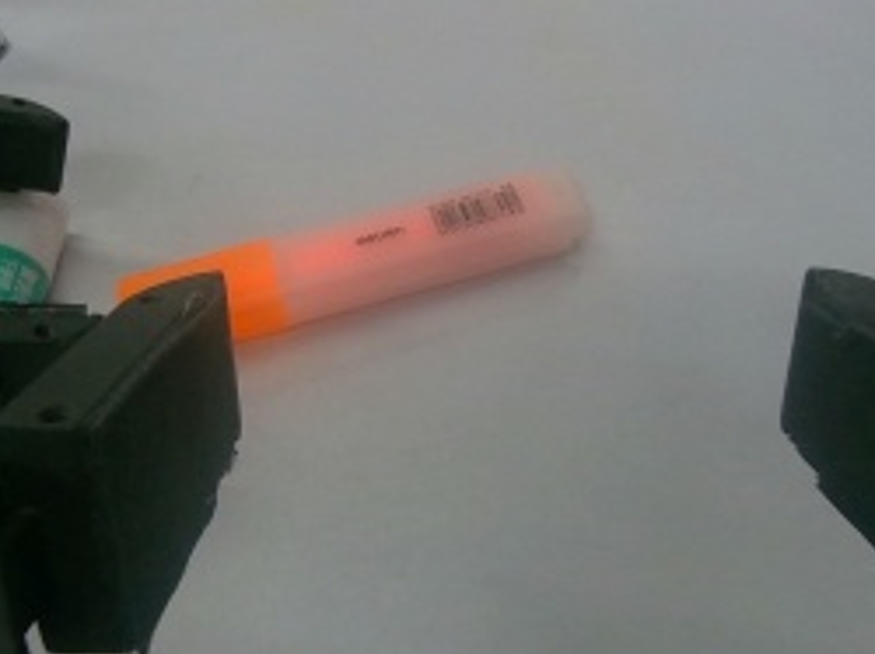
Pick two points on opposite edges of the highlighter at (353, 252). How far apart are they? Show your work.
Physical size: about 2.3 cm
Edges: (345, 221), (367, 305)
Size in the image = sqrt((367 - 345)^2 + (305 - 221)^2) = 87 px
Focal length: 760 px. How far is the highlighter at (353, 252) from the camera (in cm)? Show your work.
Distance from the camera = focal length * physical size / size in the image = 760 * 2.3 / 87 = 20.1 cm
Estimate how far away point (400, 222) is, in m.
0.194
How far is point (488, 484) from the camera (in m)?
0.168
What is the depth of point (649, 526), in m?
0.160
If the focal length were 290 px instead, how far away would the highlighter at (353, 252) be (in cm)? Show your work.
Distance from the camera = focal length * physical size / size in the image = 290 * 2.3 / 87 = 7.7 cm
